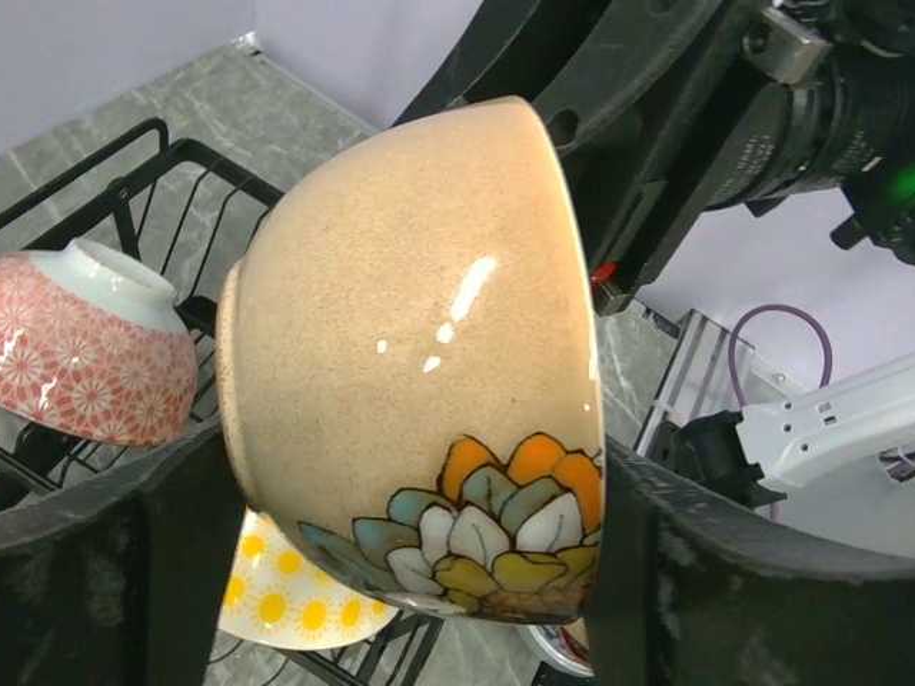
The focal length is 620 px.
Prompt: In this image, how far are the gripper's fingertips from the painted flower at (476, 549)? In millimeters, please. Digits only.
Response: 55

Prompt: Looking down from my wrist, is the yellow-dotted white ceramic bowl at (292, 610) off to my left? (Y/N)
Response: Y.

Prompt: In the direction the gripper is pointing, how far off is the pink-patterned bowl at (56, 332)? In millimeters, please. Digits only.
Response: 67

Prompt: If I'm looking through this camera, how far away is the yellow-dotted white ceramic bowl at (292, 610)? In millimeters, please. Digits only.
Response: 224

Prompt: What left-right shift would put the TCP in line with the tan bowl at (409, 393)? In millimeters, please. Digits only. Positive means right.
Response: 4

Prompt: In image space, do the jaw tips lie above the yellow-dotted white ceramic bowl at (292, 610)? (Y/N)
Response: Y.

